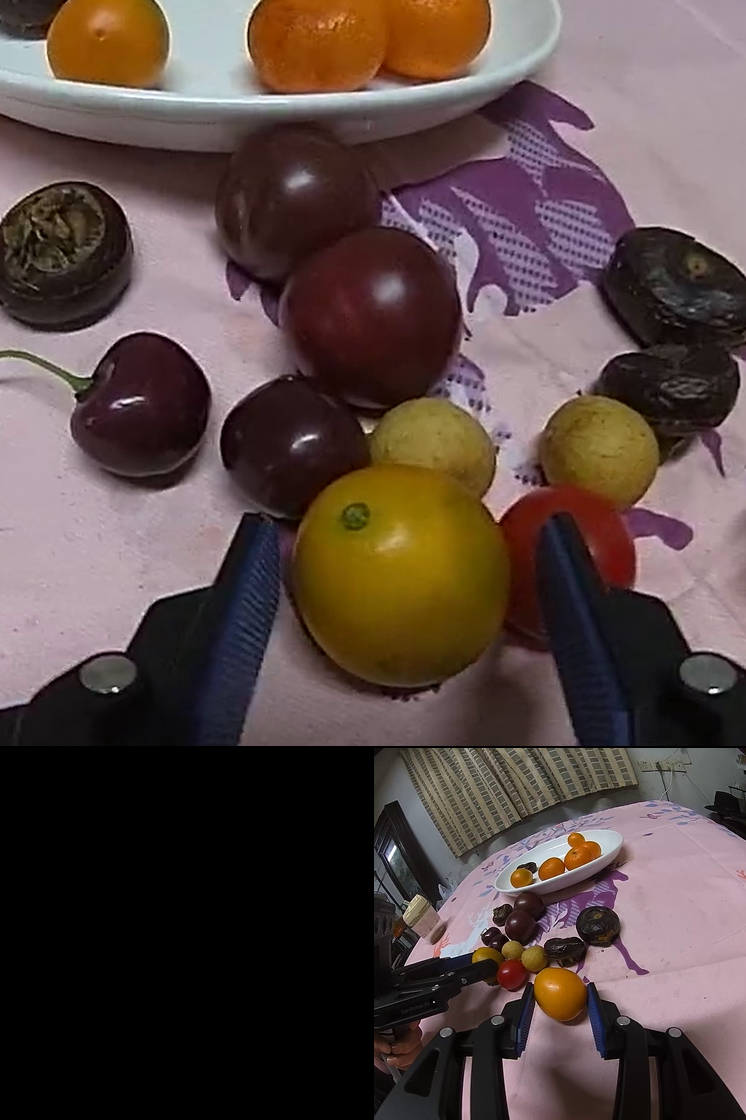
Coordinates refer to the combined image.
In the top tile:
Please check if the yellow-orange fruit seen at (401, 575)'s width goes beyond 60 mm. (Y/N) N
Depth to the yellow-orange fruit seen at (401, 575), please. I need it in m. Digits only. 0.107
